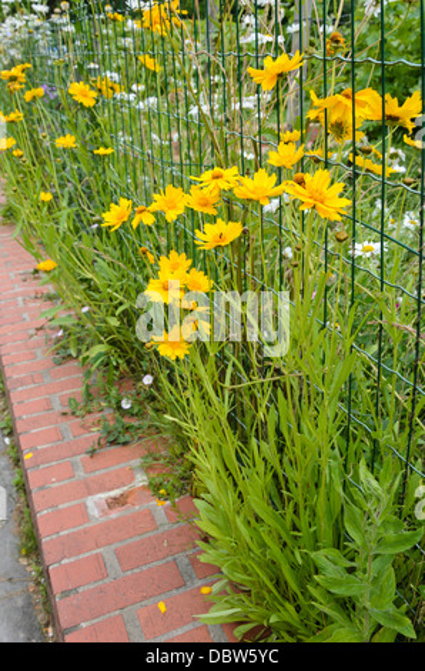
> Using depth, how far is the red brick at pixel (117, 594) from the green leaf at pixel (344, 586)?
459 mm
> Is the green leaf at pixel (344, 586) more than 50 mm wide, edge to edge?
no
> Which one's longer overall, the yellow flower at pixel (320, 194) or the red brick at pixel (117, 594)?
the red brick
